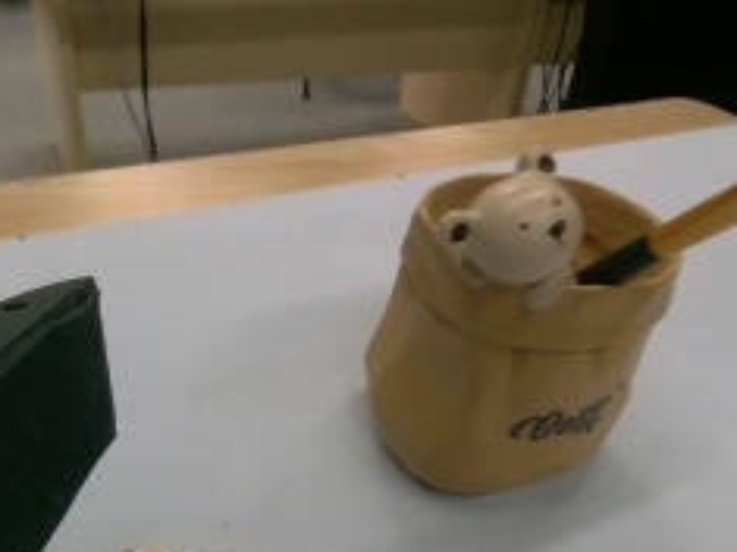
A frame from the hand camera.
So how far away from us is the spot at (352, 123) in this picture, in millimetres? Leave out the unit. 2299
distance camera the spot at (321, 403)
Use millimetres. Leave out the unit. 236
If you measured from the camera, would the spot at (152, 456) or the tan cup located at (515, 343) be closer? tan cup located at (515, 343)
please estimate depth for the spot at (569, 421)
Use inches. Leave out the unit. 7.6
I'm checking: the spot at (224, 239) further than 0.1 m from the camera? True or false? True.
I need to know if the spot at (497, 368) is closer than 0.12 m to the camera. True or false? False.
